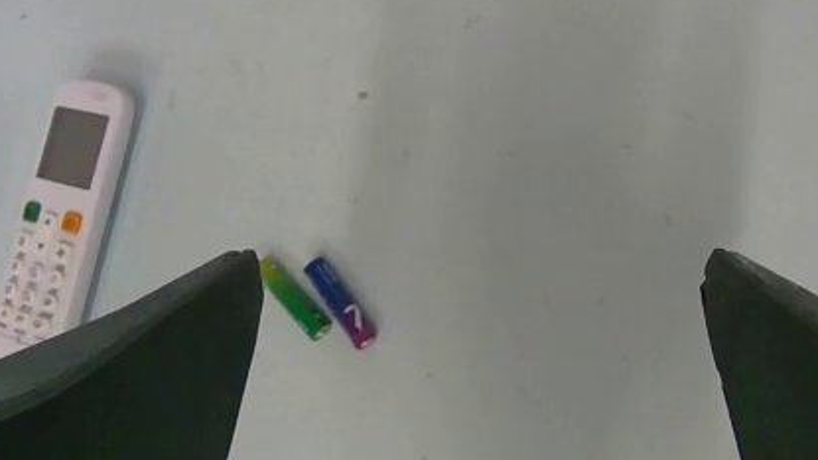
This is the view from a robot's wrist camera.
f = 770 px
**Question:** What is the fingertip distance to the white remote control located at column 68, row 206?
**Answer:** 28.9 cm from the fingertips.

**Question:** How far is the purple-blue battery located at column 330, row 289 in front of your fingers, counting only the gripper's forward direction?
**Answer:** 9.0 cm forward.

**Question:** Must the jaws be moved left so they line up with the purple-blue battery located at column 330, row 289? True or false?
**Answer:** True

